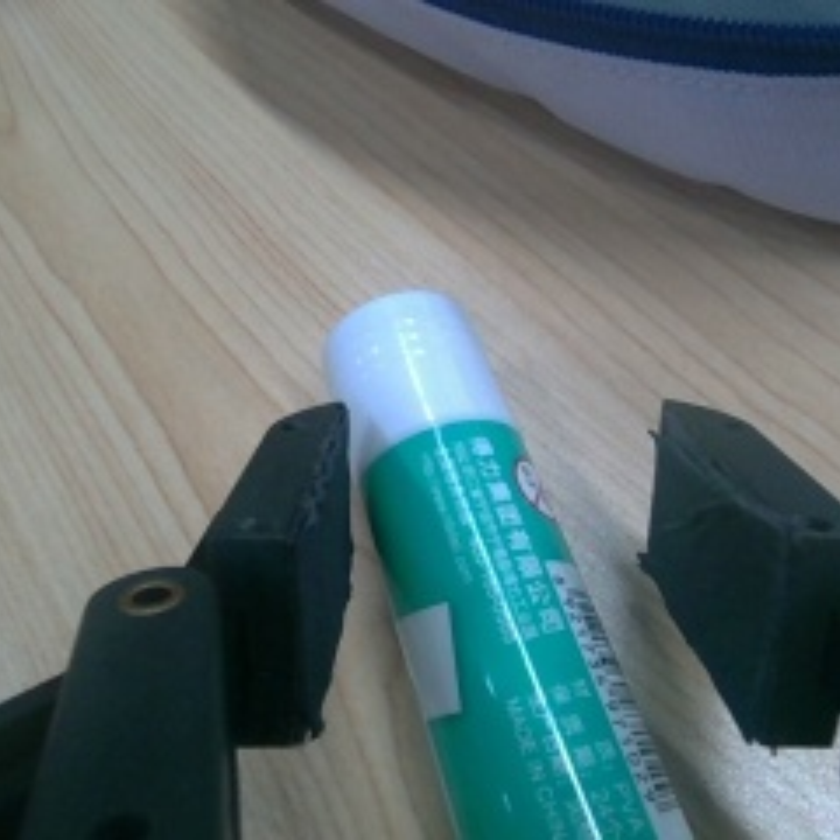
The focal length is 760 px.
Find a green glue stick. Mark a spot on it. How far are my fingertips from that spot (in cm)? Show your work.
Where the fingertips would meet: at (500, 463), depth: about 11.2 cm
Green glue stick: at (470, 575), depth: about 8.1 cm
Ahead = object depth - fingertip depth = 8.1 - 11.2 = -3.1 cm
Right of the fingertips: about -0.6 cm
Down from the fingertips: about 1.0 cm
Total distance = sqrt(ahead^2 + right^2 + down^2) = sqrt((-3.1)^2 + (-0.6)^2 + 1.0^2) = 3.3 cm
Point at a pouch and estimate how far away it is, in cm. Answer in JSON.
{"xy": [785, 124], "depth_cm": 12.2}
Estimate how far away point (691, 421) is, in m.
0.09
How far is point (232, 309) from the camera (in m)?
0.15
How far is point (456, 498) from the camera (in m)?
0.09
